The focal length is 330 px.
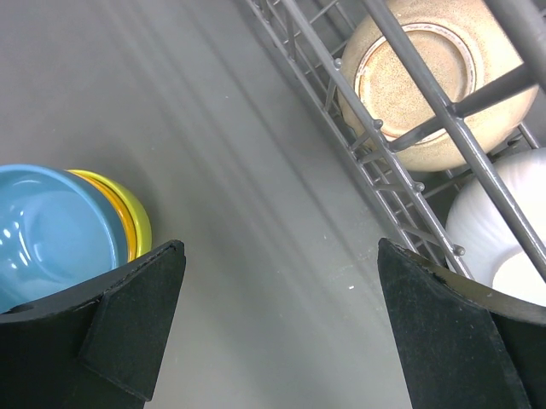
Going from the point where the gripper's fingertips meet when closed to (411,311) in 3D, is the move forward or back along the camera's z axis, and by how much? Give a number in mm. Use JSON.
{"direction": "back", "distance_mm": 39}

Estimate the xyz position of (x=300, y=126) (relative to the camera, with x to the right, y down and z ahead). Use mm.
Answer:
(20, -68, 288)

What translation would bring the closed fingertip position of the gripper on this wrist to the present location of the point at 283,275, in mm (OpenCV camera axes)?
(5, 44, 148)

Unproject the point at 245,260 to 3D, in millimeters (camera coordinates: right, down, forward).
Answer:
(-29, 50, 301)

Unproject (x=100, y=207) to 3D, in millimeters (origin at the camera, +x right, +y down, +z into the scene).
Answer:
(-110, 1, 205)

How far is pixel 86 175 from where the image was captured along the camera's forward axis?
24.5 cm

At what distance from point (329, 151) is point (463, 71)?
13.9 cm

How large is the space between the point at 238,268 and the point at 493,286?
196 mm

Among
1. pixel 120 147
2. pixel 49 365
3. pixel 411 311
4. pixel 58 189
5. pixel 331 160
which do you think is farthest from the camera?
pixel 120 147

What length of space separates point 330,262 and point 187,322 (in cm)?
14.5

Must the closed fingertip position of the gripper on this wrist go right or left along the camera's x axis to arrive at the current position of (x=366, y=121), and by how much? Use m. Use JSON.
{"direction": "right", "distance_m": 0.034}

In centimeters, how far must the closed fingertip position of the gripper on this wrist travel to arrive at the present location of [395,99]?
9.9

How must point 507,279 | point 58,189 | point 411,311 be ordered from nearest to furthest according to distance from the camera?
point 411,311
point 507,279
point 58,189

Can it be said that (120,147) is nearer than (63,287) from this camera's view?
No

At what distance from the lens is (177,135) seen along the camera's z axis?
0.990 feet

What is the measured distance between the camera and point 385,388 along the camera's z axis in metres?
0.291

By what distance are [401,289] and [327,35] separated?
0.771ft

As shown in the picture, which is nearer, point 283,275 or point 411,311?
point 411,311

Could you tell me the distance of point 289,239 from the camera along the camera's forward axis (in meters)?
0.295

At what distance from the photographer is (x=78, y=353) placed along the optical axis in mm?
73

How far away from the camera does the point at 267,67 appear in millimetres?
289

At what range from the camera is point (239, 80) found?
0.292m

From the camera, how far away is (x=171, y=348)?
1.030ft

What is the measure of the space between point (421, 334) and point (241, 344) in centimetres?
23.5

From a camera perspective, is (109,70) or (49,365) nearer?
(49,365)

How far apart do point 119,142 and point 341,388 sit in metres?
0.303

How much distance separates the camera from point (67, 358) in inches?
2.75
